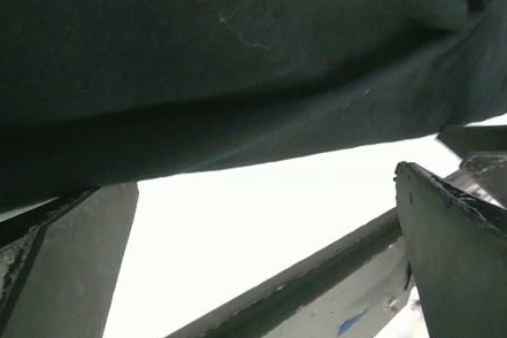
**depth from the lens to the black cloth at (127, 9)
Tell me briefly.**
Estimated at 11.6 centimetres.

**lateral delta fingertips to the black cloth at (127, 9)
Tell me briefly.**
Around 3.4 centimetres to the left.

